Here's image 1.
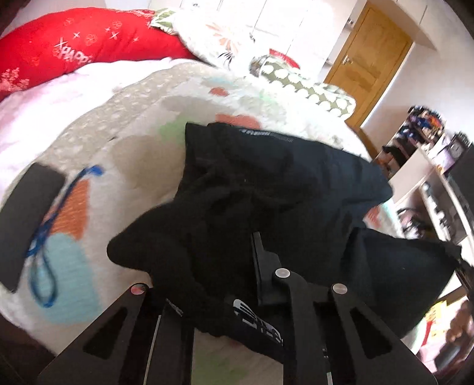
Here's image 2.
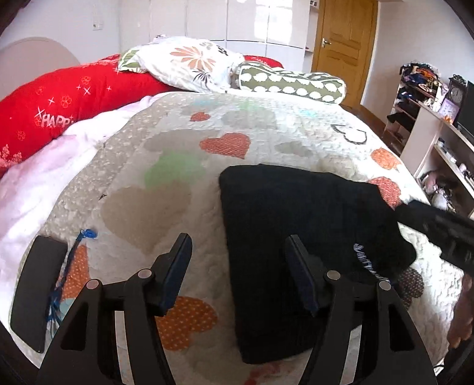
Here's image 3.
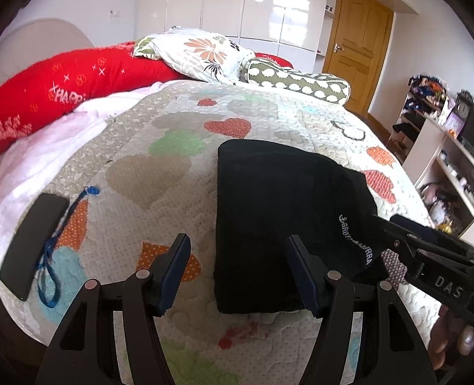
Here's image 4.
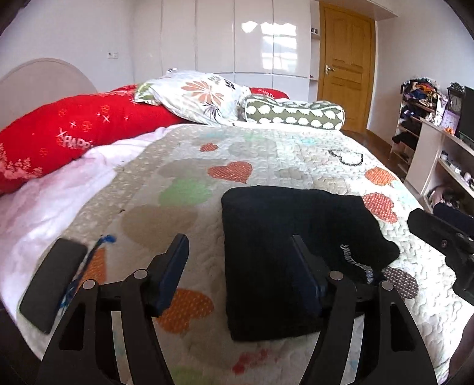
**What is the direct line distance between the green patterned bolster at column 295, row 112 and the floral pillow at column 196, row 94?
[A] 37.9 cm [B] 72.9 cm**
A

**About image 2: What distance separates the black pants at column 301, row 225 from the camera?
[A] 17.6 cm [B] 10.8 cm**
A

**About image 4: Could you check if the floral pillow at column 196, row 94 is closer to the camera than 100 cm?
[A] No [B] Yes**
B

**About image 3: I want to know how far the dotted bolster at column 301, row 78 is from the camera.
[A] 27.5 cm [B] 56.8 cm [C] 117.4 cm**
B

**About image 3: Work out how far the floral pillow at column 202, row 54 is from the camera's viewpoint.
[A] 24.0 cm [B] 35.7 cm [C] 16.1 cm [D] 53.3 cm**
D

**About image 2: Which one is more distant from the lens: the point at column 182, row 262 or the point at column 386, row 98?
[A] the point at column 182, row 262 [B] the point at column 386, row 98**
B

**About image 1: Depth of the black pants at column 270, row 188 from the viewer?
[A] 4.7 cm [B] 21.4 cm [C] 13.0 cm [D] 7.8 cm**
B

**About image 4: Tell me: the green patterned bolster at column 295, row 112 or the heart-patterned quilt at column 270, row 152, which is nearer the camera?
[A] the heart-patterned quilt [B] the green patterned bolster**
A

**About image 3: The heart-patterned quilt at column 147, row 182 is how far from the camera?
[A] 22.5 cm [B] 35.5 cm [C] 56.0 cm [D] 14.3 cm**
A

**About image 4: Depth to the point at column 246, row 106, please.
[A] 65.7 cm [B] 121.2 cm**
A

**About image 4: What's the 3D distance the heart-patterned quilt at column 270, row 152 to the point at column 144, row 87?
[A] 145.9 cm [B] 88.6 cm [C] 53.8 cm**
C

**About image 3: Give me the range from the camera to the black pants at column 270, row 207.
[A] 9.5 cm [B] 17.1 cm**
B

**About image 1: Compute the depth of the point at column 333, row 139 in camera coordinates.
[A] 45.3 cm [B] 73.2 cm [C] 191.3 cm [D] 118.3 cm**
A

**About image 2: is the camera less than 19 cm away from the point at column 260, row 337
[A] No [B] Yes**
B

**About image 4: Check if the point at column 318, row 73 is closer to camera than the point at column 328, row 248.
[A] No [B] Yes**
A

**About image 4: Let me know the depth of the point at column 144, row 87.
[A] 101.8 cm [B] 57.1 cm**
B

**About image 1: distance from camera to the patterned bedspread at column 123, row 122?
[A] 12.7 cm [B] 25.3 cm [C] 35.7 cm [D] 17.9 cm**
B

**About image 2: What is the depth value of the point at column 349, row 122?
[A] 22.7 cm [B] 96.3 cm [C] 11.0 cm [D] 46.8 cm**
D

